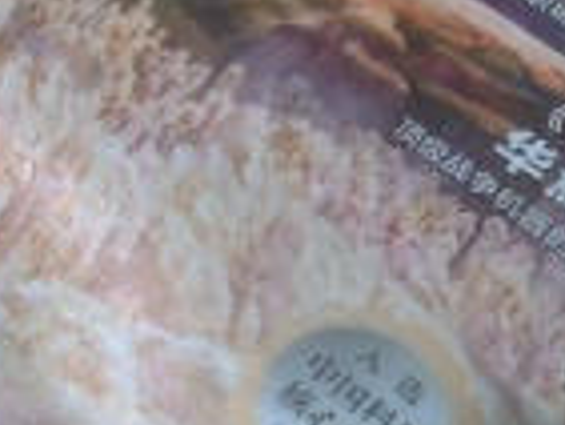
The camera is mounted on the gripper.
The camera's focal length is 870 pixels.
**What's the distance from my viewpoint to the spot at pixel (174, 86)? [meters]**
Around 0.127m.

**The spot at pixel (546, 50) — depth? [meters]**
It's 0.140m away.

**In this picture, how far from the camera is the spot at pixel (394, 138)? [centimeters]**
I'd estimate 12.8cm.

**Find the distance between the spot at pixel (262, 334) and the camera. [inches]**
Looks like 4.4in.

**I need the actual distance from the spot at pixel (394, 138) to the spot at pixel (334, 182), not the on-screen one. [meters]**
About 0.011m apart.

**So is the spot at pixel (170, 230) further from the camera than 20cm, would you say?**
No

